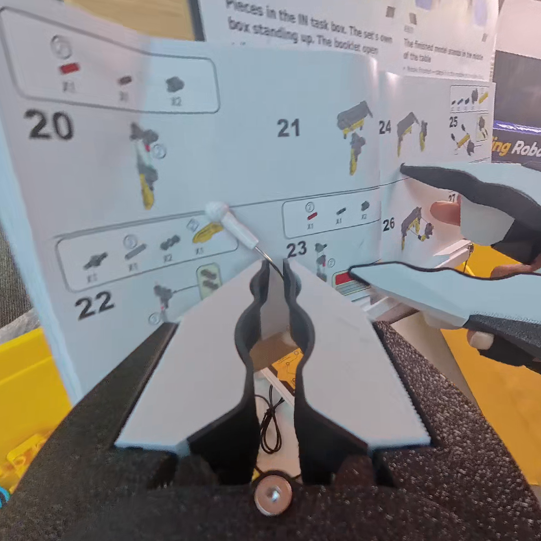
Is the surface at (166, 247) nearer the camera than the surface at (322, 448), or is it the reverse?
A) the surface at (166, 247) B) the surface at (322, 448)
B)
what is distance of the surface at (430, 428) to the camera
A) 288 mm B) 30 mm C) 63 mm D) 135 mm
C)
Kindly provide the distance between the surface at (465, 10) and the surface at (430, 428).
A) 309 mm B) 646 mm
A)
